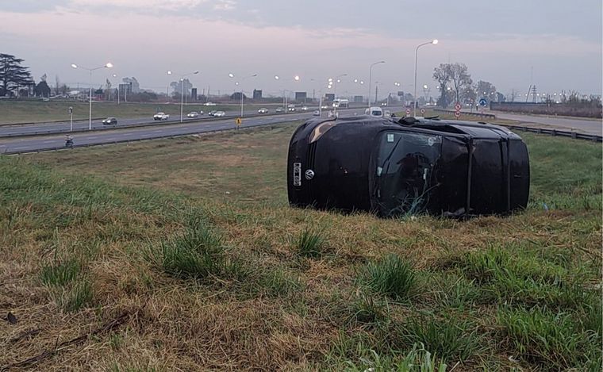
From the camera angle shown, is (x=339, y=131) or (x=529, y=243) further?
(x=339, y=131)

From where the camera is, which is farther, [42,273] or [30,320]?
[42,273]

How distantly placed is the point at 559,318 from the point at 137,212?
4659 millimetres

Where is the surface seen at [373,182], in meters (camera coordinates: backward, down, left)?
(-8.24, -0.05, -1.03)

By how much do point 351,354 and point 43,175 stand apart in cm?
797

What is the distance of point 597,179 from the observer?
18.3m

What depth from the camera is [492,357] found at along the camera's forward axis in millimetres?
2895

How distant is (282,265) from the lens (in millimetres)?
4332

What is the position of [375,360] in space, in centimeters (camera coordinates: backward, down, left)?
(-259, 79, -33)

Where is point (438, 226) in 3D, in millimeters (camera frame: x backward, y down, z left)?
(-7191, 505, -1709)

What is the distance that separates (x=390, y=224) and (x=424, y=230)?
52cm

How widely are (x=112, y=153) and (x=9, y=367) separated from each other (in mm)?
36895

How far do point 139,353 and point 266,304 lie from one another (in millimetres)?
918

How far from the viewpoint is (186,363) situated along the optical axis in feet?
9.07

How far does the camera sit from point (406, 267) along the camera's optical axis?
381 centimetres

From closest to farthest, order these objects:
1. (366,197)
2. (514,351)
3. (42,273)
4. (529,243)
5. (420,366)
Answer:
(420,366) < (514,351) < (42,273) < (529,243) < (366,197)

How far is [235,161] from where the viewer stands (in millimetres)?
38250

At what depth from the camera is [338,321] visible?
10.7ft

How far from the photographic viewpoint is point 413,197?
330 inches

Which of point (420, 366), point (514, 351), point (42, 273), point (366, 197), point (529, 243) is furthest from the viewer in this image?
point (366, 197)

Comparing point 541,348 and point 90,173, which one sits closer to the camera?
point 541,348

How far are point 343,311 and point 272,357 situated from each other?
68 cm

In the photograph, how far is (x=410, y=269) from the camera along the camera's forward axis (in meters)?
3.96
